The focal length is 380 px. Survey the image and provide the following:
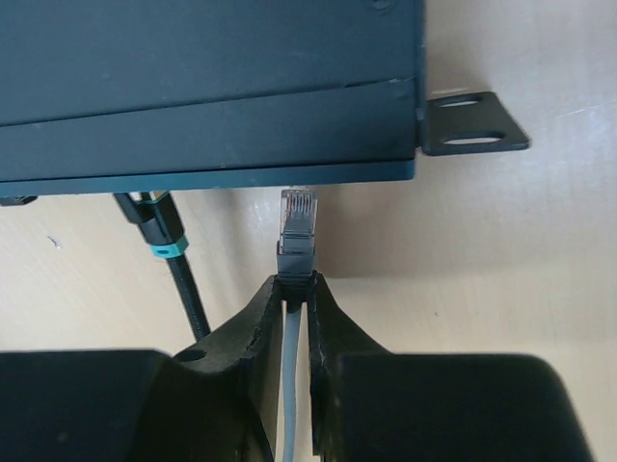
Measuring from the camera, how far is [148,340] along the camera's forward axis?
212 mm

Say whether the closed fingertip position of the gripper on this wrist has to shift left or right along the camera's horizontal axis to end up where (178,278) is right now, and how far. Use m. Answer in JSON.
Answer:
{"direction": "left", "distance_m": 0.042}

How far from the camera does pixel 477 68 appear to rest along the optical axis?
102mm

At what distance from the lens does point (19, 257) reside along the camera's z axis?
0.665 ft

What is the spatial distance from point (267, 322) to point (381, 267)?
0.062 metres

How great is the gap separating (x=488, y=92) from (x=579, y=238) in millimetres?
57

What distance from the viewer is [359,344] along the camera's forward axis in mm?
81

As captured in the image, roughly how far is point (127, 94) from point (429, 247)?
0.103 m

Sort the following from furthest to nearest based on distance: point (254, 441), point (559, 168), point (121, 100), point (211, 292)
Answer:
1. point (211, 292)
2. point (559, 168)
3. point (121, 100)
4. point (254, 441)

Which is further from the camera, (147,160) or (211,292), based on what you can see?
(211,292)

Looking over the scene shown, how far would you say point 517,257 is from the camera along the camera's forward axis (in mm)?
128

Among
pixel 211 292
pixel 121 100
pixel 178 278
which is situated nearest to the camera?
pixel 121 100

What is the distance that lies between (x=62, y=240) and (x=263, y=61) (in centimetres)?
16.4

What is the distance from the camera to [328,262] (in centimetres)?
15.0

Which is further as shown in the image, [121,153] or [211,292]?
[211,292]

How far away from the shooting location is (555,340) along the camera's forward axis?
5.57 inches

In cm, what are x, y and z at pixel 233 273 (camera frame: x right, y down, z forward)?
(-3.3, 1.8, 16.7)

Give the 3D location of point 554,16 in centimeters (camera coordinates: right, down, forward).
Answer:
(6.0, -5.3, 9.2)

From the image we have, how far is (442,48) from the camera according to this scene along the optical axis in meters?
0.101

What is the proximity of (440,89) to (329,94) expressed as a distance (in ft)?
0.164

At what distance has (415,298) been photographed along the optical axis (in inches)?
5.83

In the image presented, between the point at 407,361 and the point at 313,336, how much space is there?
0.187 feet

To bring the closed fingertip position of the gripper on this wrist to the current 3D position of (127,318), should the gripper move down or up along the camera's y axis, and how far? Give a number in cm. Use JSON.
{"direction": "down", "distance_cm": 2.7}

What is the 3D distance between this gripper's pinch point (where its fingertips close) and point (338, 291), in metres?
0.019

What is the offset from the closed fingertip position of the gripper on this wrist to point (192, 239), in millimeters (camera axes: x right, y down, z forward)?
(-45, -17, 13)

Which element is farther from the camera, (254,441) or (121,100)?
(121,100)

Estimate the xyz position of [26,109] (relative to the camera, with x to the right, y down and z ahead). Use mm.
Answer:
(-72, -31, 95)
